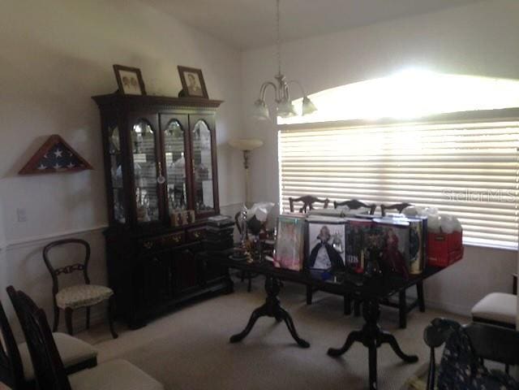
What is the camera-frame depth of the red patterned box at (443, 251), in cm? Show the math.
Opposite edges: (426, 249), (463, 249)
Actual span across the line of sight ≈ 22.6 cm
Apparent span = 463 - 426 = 37 px
Focal length ≈ 440 px
Depth = focal length * actual span / apparent span = 440 * 22.6 / 37 = 268.8 cm
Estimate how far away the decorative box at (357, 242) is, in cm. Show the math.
Opposite edges: (360, 218), (355, 272)
Actual span across the line of sight ≈ 31.5 cm
Apparent span = sqrt((360 - 355)^2 + (272 - 218)^2) = 54 px
Depth = focal length * actual span / apparent span = 440 * 31.5 / 54 = 256.7 cm
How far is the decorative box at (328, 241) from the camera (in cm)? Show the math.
Opposite edges: (329, 218), (328, 271)
Actual span across the line of sight ≈ 32.2 cm
Apparent span = sqrt((329 - 328)^2 + (271 - 218)^2) = 53 px
Depth = focal length * actual span / apparent span = 440 * 32.2 / 53 = 267.3 cm
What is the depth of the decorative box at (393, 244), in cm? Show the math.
Opposite edges: (392, 219), (392, 274)
Actual span across the line of sight ≈ 31.8 cm
Apparent span = 274 - 219 = 55 px
Depth = focal length * actual span / apparent span = 440 * 31.8 / 55 = 254.4 cm
